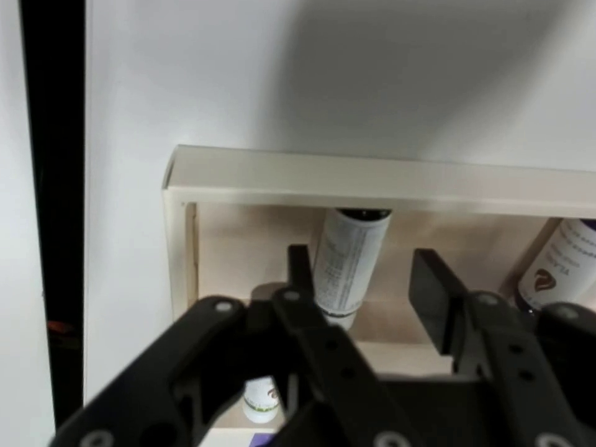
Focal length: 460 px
The point at 251,293 is more remote from the camera than the point at 108,422 by 5.5 inches.
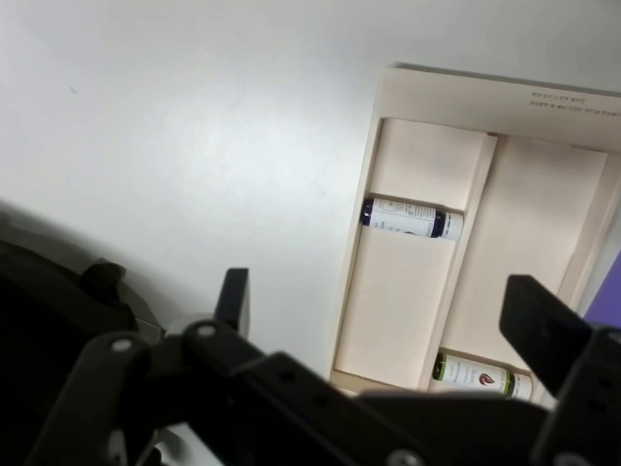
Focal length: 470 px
The point at 170,207 is more remote from the camera than the blue-ended bottle located at 403,217 by 2.5 inches.
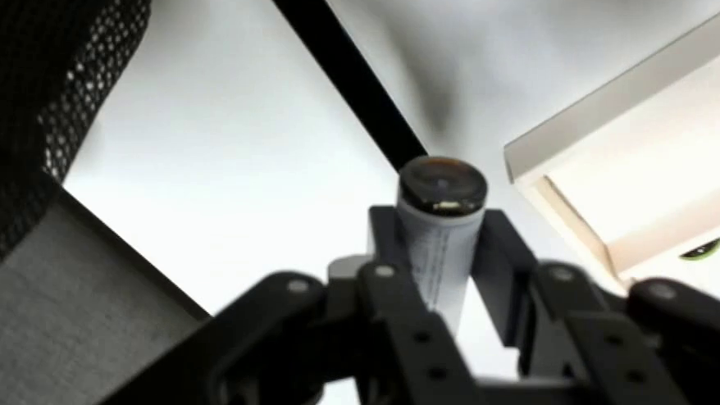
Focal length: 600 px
The small white bottle located at 444,257 is more remote from the camera than the point at 657,375 by 3.0 inches.
